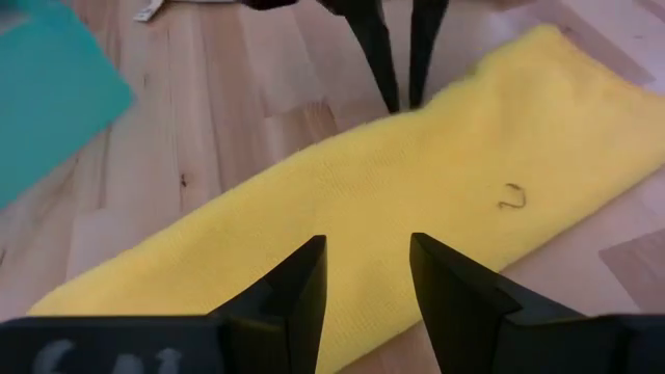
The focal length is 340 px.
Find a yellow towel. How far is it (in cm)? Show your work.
Pixel: (541, 126)
Opposite edges: (313, 146), (413, 322)
Size in pixels = √((413 - 313)² + (322 - 146)²) = 202 px
Physical size ≈ 9.3 cm
Distance = focal length × physical size / size in pixels = 340 × 9.3 / 202 = 15.7 cm
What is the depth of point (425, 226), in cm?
15.3
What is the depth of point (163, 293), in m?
0.16
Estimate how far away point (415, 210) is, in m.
0.16
